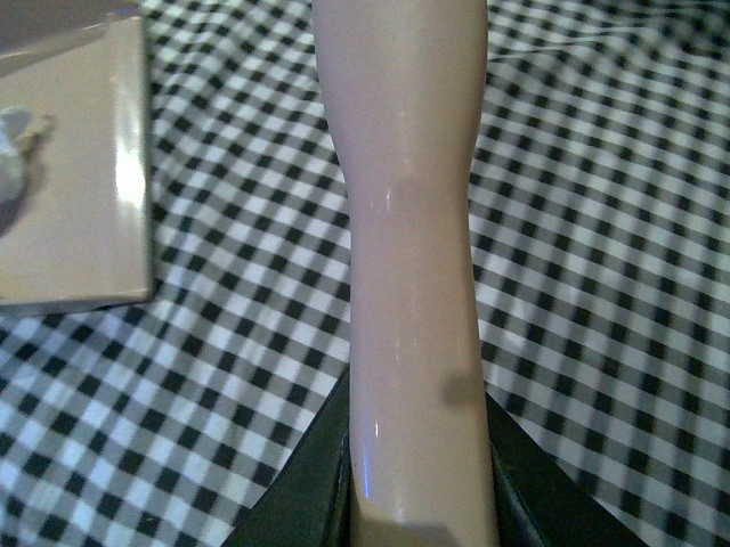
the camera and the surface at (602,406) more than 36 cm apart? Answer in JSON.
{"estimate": false}

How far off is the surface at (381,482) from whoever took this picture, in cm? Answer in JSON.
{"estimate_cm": 7.0}

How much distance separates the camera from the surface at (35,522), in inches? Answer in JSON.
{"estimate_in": 8.2}

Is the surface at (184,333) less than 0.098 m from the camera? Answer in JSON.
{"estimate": false}

